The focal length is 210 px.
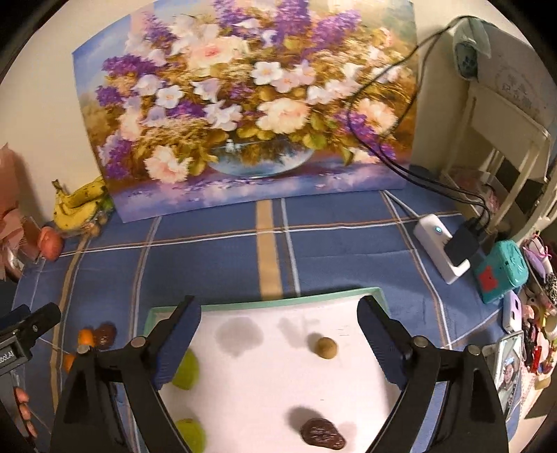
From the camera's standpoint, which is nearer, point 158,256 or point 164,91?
point 164,91

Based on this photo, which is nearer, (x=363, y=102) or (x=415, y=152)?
(x=363, y=102)

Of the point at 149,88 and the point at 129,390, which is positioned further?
the point at 149,88

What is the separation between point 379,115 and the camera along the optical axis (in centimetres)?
28.1

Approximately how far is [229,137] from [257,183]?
9.2cm

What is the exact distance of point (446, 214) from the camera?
33.8 cm

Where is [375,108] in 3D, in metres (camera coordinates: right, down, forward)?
(0.159, -0.212, 0.273)

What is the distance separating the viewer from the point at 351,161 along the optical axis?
0.34m

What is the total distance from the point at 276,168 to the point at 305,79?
15.3 cm

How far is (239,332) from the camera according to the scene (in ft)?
0.79

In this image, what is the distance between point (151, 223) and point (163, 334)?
357mm

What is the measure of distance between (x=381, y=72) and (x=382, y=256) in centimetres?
29.6

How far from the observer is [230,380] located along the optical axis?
0.675 feet

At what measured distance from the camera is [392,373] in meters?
0.06

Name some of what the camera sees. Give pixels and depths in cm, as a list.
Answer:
- white tray (264,379): 20.6 cm

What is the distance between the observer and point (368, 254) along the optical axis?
295mm

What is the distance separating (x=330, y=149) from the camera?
32.1 centimetres

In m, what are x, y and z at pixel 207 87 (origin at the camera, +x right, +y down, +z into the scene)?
(-0.101, -0.219, 0.239)
